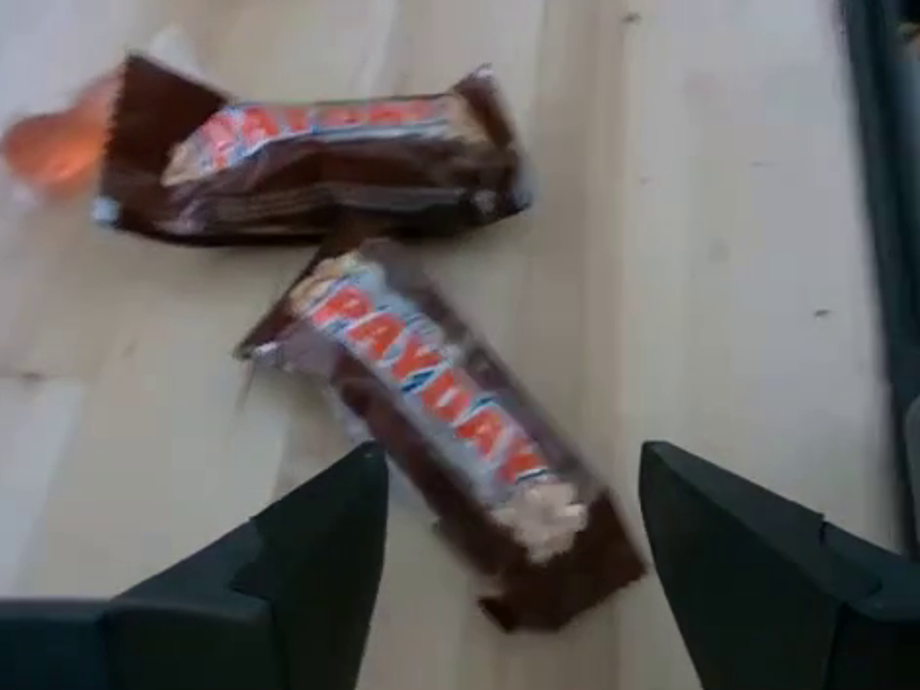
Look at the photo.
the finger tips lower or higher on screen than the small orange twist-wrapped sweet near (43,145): lower
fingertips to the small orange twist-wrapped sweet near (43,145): left 0.11 m, then up 0.05 m, then forward 0.06 m
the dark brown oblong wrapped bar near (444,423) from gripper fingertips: 0.02 m
